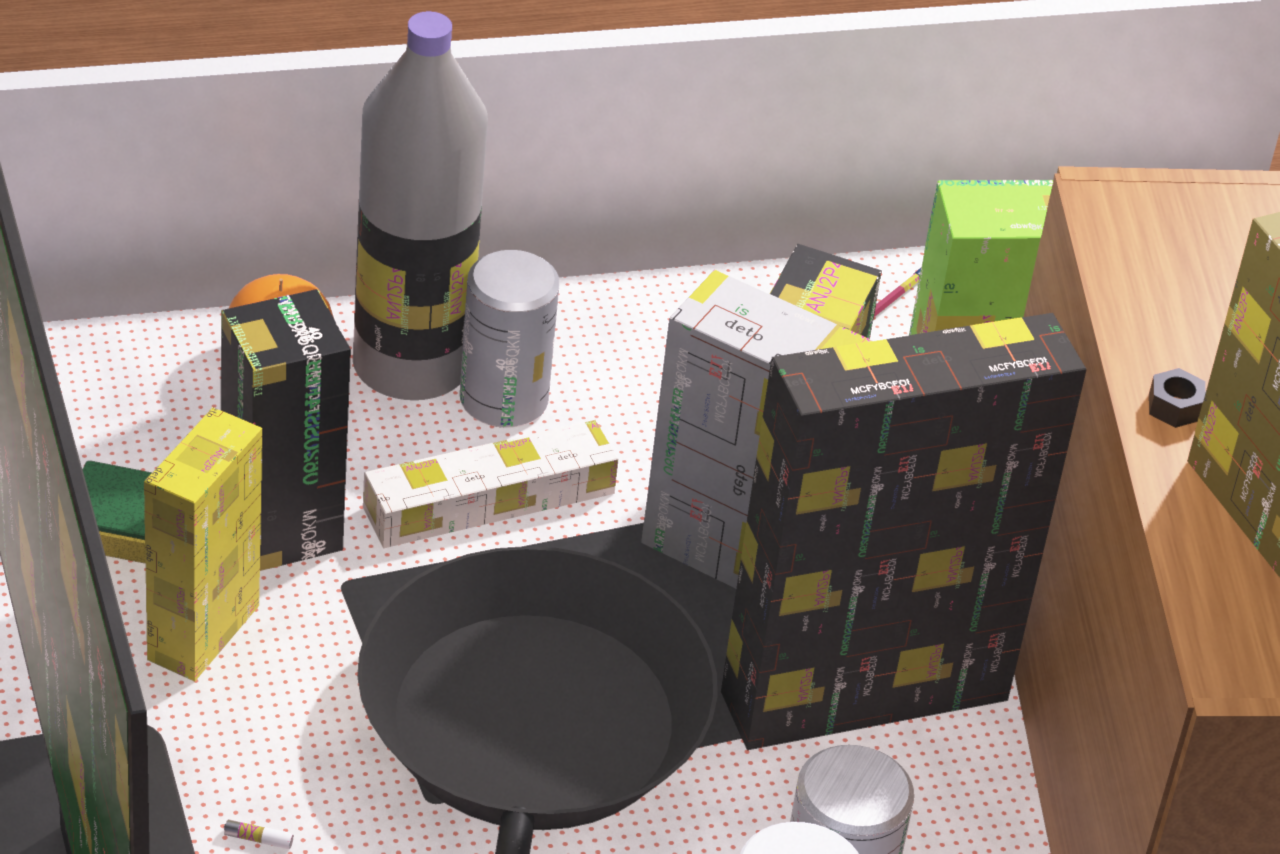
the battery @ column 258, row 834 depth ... 2.22 metres
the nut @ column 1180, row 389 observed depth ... 2.14 metres
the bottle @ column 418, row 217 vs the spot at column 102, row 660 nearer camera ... The spot at column 102, row 660
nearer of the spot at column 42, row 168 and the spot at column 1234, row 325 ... The spot at column 1234, row 325
